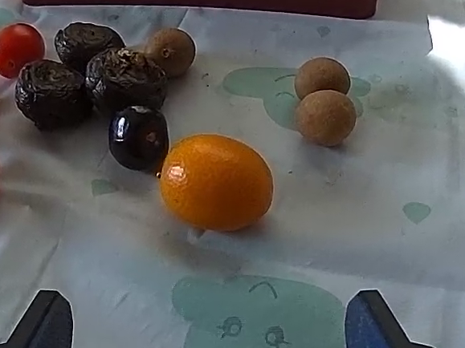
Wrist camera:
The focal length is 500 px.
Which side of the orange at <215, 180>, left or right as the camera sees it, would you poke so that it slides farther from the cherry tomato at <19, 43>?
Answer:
left
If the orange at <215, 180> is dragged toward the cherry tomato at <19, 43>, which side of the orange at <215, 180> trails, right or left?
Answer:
right
